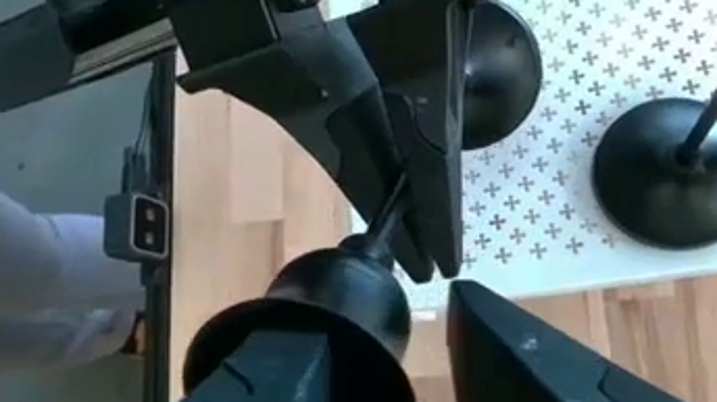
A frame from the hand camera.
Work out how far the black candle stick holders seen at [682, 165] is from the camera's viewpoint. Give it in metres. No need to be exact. The camera is 0.28 m from the black candle stick holders seen at [682, 165].
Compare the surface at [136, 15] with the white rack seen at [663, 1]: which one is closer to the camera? The surface at [136, 15].
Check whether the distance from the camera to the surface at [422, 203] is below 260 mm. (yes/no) yes
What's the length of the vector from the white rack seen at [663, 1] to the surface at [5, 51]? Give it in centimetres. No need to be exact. Estimated: 29 cm.
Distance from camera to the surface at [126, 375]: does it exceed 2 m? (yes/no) no
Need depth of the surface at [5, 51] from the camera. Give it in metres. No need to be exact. The surface at [5, 51] sits about 0.16 m away.
